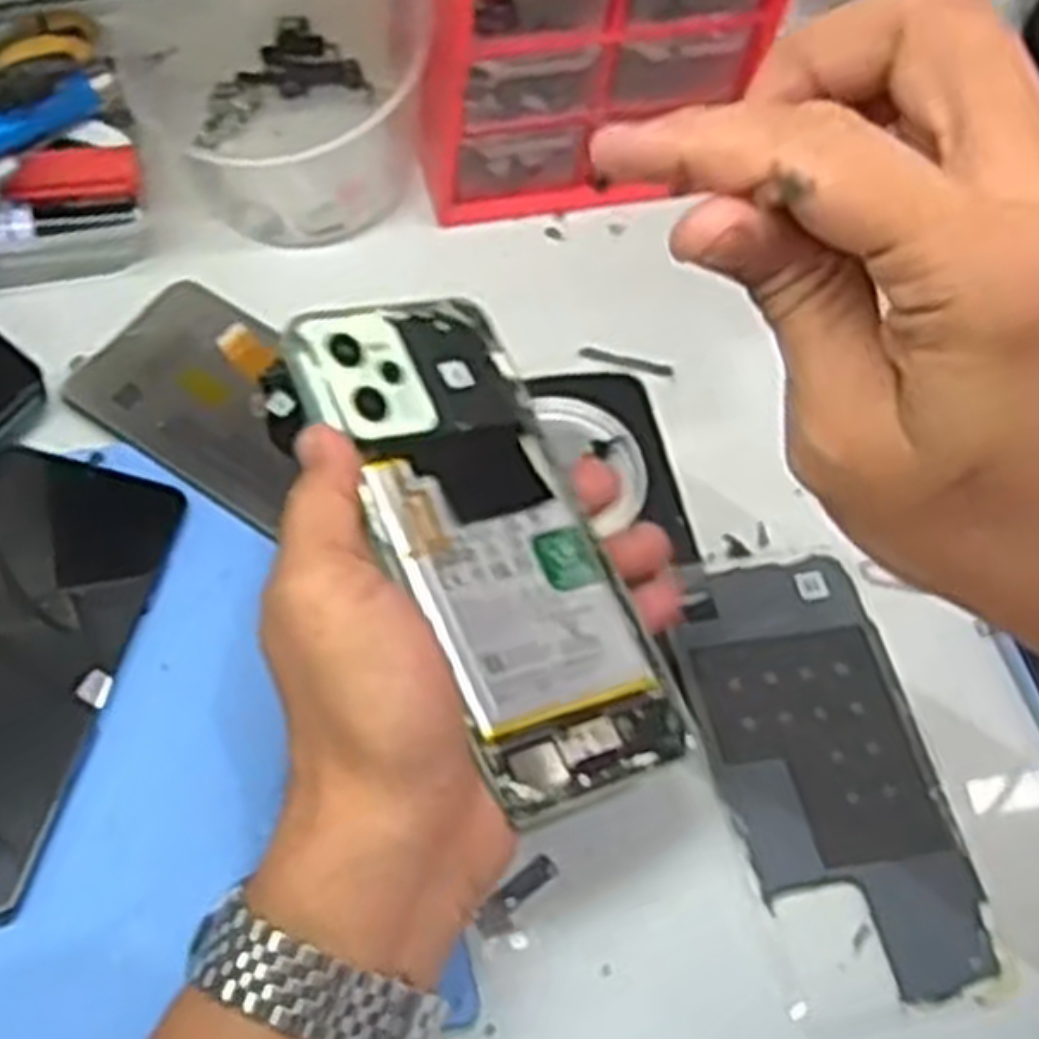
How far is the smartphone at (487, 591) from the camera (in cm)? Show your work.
Edge pixels: (365, 306), (611, 788)
True size across the view ≈ 16.1 cm
Size in the image = √((611 - 365)² + (788 - 306)²) = 541 px
Focal length ≈ 1340 px
Distance = focal length × true size / size in the image = 1340 × 16.1 / 541 = 39.9 cm
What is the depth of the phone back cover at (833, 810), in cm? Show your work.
Edge pixels: (739, 564), (916, 1009)
True size across the view ≈ 15.8 cm
Size in the image = √((916 - 739)² + (1009 - 564)²) = 479 px
Distance = focal length × true size / size in the image = 1340 × 15.8 / 479 = 44.2 cm
